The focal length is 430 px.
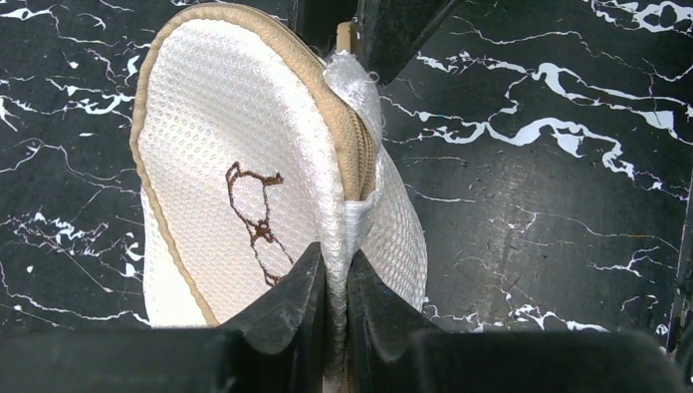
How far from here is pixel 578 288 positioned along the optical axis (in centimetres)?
26.5

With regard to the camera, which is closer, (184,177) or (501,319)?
(184,177)

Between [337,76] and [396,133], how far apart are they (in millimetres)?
180

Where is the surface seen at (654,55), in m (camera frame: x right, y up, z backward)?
(0.210, 0.096, -0.294)

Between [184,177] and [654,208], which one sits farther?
[654,208]

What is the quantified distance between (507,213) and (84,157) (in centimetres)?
29.8

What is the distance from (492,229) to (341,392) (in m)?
0.187

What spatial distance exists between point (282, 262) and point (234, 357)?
12.7cm

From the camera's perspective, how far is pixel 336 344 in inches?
4.55

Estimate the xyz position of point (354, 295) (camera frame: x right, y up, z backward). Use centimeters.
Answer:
(0.2, -2.3, -10.0)

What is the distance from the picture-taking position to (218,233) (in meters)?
0.181

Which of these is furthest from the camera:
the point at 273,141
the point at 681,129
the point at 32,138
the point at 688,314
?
the point at 32,138

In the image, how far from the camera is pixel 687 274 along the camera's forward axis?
0.263m

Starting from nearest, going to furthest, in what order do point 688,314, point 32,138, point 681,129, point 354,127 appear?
point 354,127
point 688,314
point 681,129
point 32,138

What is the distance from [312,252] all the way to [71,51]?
0.308 metres

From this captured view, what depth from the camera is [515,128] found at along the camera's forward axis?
0.952ft

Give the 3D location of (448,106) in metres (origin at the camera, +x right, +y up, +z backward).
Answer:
(0.070, 0.062, -0.297)

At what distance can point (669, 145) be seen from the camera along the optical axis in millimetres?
280

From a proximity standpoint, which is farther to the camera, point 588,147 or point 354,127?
point 588,147

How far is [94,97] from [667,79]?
406 mm

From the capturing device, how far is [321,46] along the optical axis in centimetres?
13.9

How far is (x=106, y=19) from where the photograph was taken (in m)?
0.332

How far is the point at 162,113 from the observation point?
0.182 m
